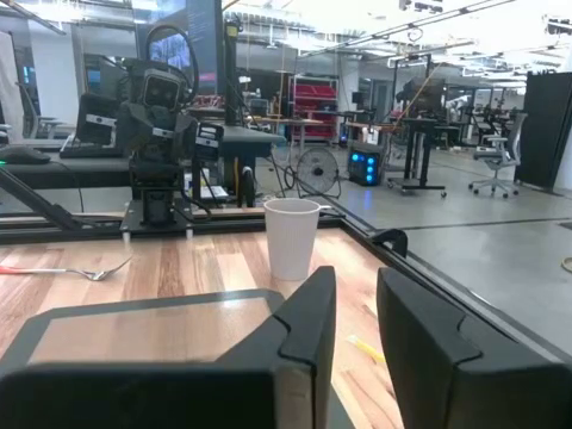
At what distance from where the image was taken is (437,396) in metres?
0.064

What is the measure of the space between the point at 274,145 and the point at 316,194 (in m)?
3.515

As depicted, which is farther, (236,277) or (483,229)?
(483,229)

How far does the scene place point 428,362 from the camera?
6.7 centimetres

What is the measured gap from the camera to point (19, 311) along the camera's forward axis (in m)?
0.481

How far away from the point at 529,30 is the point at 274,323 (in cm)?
698.8

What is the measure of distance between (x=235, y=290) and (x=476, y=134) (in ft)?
20.683

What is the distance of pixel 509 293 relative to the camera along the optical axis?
2461 mm

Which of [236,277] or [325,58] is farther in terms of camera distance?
[325,58]

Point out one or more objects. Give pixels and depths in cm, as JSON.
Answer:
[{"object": "fork", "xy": [55, 272], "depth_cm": 58.6}]

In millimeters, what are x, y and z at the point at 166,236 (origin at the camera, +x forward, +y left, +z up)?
(741, 221, -41)

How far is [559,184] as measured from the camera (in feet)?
16.898

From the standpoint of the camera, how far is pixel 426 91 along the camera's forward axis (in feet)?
15.988

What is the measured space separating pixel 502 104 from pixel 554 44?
1177 mm

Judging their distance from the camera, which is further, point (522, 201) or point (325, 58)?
point (325, 58)

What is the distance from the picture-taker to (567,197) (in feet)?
16.776

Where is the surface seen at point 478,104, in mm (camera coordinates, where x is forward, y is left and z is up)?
(5671, -2946, 1689)

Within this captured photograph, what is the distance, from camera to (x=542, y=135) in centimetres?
512.4
